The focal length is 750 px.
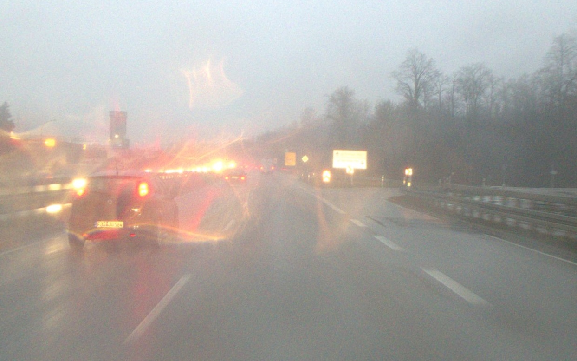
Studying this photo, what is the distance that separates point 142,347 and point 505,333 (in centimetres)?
341

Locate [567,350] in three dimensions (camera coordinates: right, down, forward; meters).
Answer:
(2.44, 1.42, 6.53)

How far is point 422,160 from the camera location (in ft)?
234

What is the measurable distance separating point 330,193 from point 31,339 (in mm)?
53812

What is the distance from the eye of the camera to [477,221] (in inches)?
918

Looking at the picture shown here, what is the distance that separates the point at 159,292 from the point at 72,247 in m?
3.98

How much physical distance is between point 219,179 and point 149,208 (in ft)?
147

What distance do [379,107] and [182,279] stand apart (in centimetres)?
5716

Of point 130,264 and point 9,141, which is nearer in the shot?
point 130,264

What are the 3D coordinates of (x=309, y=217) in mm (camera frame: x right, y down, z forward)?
(1923, 3102, 67029)

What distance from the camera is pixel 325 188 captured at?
60.4 meters

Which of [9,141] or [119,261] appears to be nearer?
[119,261]

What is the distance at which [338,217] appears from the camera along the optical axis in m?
67.1

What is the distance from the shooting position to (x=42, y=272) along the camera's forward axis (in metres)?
12.1

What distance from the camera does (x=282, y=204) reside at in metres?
67.2

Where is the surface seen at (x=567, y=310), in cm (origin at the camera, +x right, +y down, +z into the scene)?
(321, 142, 859)

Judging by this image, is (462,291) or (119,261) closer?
(462,291)

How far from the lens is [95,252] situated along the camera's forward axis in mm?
12425

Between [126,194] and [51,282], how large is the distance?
298 centimetres

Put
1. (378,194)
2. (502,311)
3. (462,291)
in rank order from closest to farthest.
(502,311) < (462,291) < (378,194)

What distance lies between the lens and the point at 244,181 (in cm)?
5735

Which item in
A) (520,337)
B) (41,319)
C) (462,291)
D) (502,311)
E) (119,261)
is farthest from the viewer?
(119,261)

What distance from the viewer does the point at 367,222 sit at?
66.8 m
